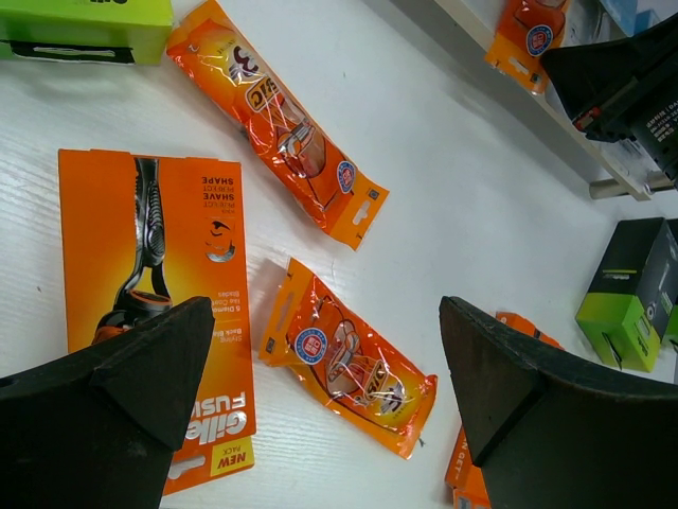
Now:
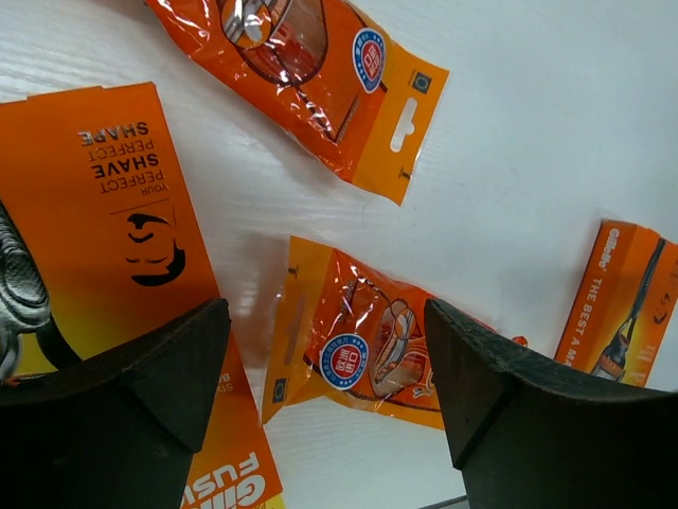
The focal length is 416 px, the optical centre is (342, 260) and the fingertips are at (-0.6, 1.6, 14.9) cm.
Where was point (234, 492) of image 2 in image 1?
[225, 420]
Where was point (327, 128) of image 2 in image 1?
[319, 204]
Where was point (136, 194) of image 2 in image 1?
[219, 211]
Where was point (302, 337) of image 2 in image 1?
[287, 321]
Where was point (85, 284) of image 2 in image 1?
[183, 250]
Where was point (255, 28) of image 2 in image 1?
[292, 148]
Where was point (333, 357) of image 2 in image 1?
[304, 341]
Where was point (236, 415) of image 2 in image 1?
[239, 358]
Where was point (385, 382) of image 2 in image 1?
[333, 384]
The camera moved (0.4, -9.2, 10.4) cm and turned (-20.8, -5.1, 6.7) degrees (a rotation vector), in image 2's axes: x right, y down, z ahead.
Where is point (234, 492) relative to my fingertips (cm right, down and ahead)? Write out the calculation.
In image 1: (225, 420)
Lens distortion: small
Corrected for the turn = (225, 420) rotated by (20.8, 5.1, -6.7) degrees = (280, 270)
Disparity in y = 270 - 492 = -222 px
Pixels from centre = 270 - 260 = 10 px
Depth = (focal length * move down - pixels from centre * move ahead) / disparity = (416 * (-9.2) - 10 * 10.4) / (-222) = (-3827.2 - 104) / (-222) = -3931.2 / (-222) = 17.7 cm
Right of the camera = (x - centre x) * depth / focal length = (234 - 342) * 17.7 / 416 = -4.6 cm
Down from the camera = (y - centre y) * depth / focal length = (492 - 260) * 17.7 / 416 = 9.9 cm
Offset = (right, down, depth) - fingertips = (-4.6, 9.9, 17.7) - (-0.6, 1.6, 14.9) = (-4.0, 8.3, 2.8) cm
Would closing now pinch that exact spot? no
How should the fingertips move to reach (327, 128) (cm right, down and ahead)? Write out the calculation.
In image 1: (319, 204)
Lens distortion: small
Corrected for the turn = (319, 204) rotated by (20.8, 5.1, -6.7) degrees = (339, 36)
Disparity in y = 36 - 128 = -92 px
Pixels from centre = 36 - 260 = -224 px
Depth = (focal length * move down - pixels from centre * move ahead) / disparity = (416 * (-9.2) - (-224) * 10.4) / (-92) = (-3827.2 - (-2329.6)) / (-92) = -1497.6 / (-92) = 16.3 cm
Right of the camera = (x - centre x) * depth / focal length = (327 - 342) * 16.3 / 416 = -0.6 cm
Down from the camera = (y - centre y) * depth / focal length = (128 - 260) * 16.3 / 416 = -5.2 cm
Offset = (right, down, depth) - fingertips = (-0.6, -5.2, 16.3) - (-0.6, 1.6, 14.9) = (0.0, -6.8, 1.4) cm
Would closing now pinch that exact spot? no
